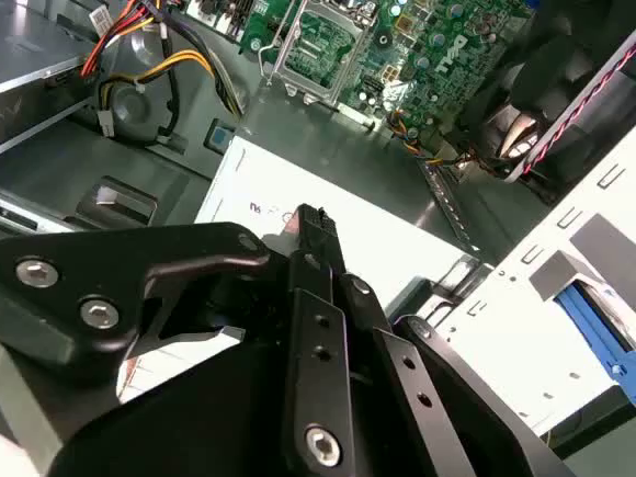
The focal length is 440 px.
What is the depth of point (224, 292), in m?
0.110
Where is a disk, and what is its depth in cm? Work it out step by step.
Position in the image: (597, 324)
Edge pixels: (593, 352), (621, 331)
Apparent span = √((621 - 593)² + (352 - 331)²) = 35 px
Real span ≈ 2.4 cm
Depth = focal length × real span / apparent span = 440 × 2.4 / 35 = 30.2 cm
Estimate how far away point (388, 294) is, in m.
0.236
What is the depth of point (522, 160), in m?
0.189
